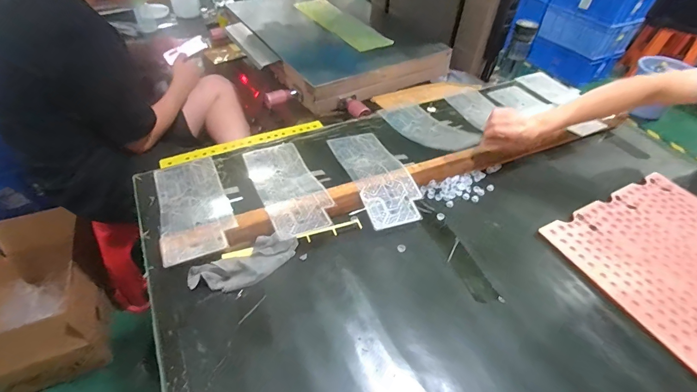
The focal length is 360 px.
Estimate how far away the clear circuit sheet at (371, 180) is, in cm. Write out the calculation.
Edges: (355, 134), (404, 224)
Physical size ≈ 21.7 cm
Size in pixels = √((404 - 355)² + (224 - 134)²) = 102 px
Depth = focal length × physical size / size in pixels = 360 × 21.7 / 102 = 76.6 cm
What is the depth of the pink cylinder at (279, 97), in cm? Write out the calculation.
Edges: (264, 101), (297, 92)
Physical size ≈ 9.8 cm
Size in pixels = √((297 - 264)² + (101 - 92)²) = 34 px
Depth = focal length × physical size / size in pixels = 360 × 9.8 / 34 = 103.8 cm
